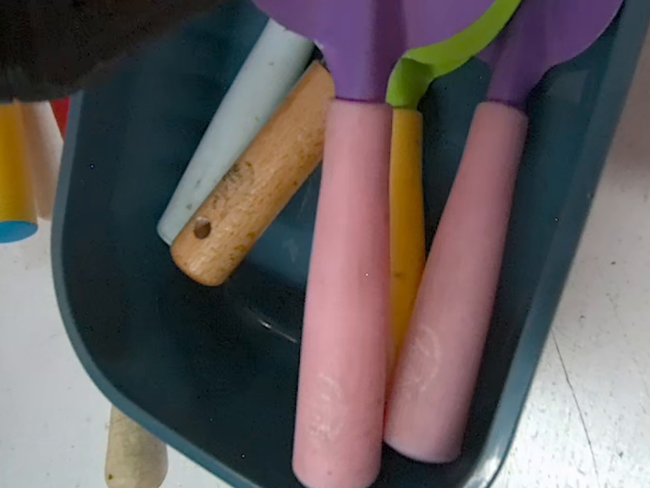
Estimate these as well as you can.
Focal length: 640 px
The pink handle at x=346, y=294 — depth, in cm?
Close to 18.1cm.
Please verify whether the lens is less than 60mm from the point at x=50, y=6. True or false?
false
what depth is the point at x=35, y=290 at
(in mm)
Depth: 349mm.
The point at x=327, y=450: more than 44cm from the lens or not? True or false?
false
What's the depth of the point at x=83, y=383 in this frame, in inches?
I'd say 13.3in.
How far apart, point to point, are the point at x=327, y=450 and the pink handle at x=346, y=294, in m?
That's roughly 0.041m.
